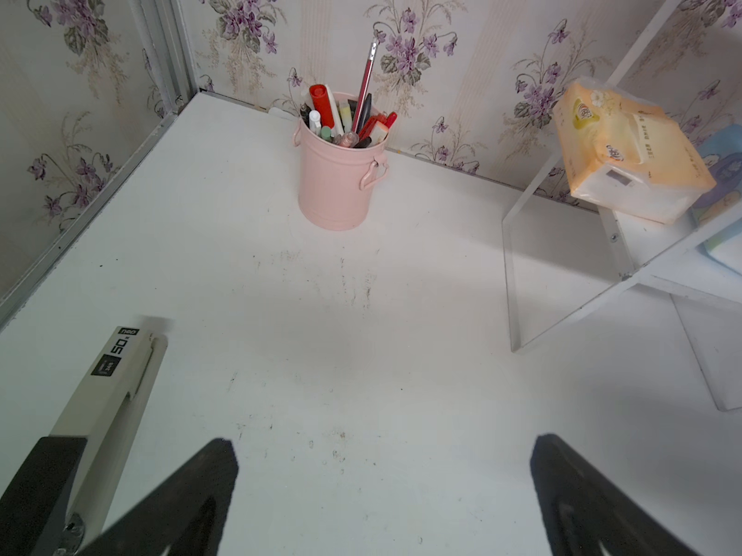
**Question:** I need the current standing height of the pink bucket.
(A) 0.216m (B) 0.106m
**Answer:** (B)

